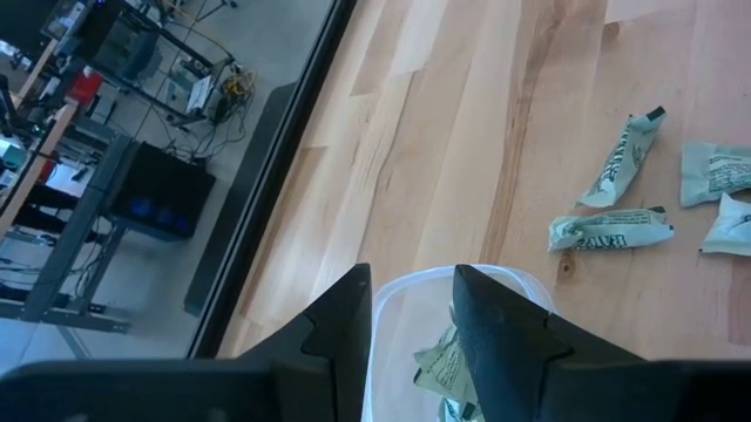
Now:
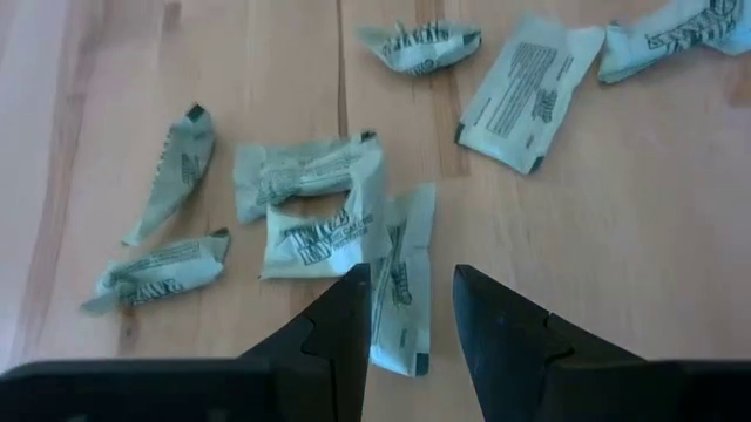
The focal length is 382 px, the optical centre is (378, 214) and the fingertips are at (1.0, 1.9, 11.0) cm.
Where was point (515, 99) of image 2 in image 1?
out of view
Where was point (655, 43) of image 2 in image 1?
out of view
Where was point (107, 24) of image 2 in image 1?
[549, 44]
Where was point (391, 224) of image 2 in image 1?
out of view
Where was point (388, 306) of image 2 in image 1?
out of view
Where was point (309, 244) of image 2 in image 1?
out of view
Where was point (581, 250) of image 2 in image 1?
out of view
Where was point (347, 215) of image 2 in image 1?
out of view
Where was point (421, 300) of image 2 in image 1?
out of view
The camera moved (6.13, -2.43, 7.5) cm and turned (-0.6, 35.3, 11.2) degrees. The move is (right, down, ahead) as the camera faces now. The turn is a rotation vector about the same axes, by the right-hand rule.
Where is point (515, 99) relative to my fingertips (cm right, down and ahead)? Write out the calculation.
Same point in image 1: out of view, so can't triangulate
Depth by eye ≈ 13.7 cm
Right of the camera = (x - centre x) × depth / focal length = (515 - 378) × 13.7 / 382 = 4.9 cm
Down from the camera = (y - centre y) × depth / focal length = (99 - 214) × 13.7 / 382 = -4.1 cm
Offset = (right, down, depth) - fingertips = (4.9, -4.1, 13.7) - (1.0, 1.9, 11.0) = (3.9, -6.0, 2.7) cm
Between the fingers? no
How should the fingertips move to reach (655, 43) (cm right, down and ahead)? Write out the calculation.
Same point in image 1: out of view, so can't triangulate
Depth by eye ≈ 12.8 cm
Right of the camera = (x - centre x) × depth / focal length = (655 - 378) × 12.8 / 382 = 9.3 cm
Down from the camera = (y - centre y) × depth / focal length = (43 - 214) × 12.8 / 382 = -5.7 cm
Offset = (right, down, depth) - fingertips = (9.3, -5.7, 12.8) - (1.0, 1.9, 11.0) = (8.3, -7.6, 1.8) cm
Between the fingers? no
